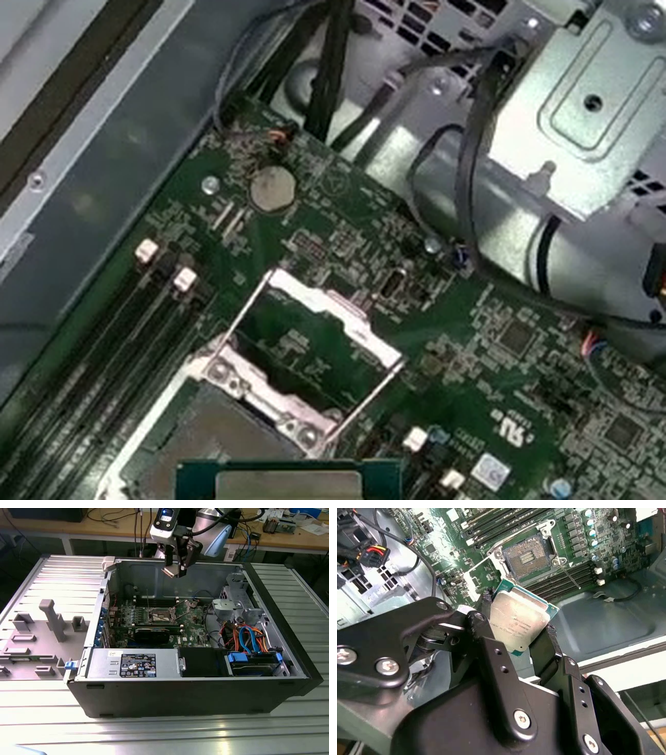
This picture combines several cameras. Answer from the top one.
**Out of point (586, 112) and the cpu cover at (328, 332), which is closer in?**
point (586, 112)

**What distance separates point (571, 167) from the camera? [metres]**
roughly 0.271 m

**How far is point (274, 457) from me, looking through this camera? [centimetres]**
roughly 33.1 cm

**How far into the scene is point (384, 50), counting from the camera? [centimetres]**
roughly 37.2 cm

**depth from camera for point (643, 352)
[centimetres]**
roughly 36.2 cm

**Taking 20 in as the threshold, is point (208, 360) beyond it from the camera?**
nope

